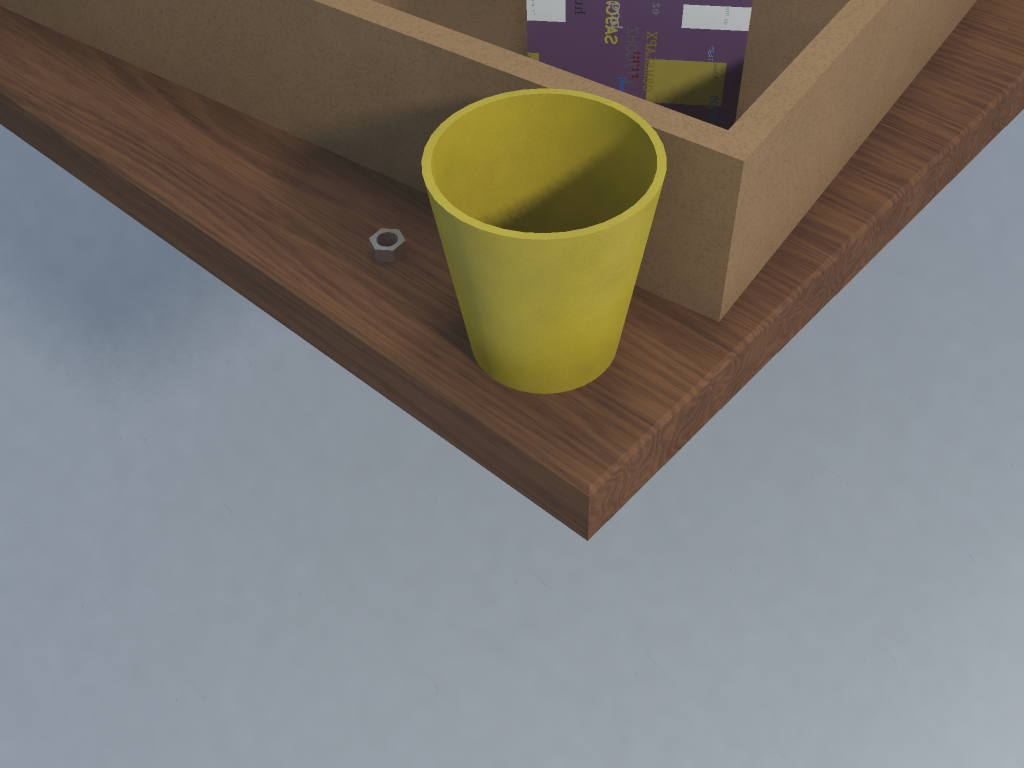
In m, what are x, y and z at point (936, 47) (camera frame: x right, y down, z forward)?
(0.203, -0.161, 0.550)

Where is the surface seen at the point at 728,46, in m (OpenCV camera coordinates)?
(0.085, -0.132, 0.452)

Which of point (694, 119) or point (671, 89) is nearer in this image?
point (694, 119)

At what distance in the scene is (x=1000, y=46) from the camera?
555 mm

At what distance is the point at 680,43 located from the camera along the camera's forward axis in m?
0.45

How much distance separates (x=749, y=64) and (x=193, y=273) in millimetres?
1113

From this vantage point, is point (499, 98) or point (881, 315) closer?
point (499, 98)

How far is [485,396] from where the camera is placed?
0.41 meters

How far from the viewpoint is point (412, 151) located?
478 millimetres

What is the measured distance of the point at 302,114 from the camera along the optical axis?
0.51m

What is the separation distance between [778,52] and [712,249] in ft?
0.60

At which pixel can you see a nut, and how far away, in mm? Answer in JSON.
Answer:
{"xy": [388, 239], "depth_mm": 467}

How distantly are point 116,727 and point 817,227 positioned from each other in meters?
0.89

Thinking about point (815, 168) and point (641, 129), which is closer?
point (641, 129)

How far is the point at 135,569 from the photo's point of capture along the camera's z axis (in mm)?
1215

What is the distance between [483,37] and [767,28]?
0.14m

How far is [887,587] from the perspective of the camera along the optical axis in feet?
3.87

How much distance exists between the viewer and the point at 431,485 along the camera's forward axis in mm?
1279
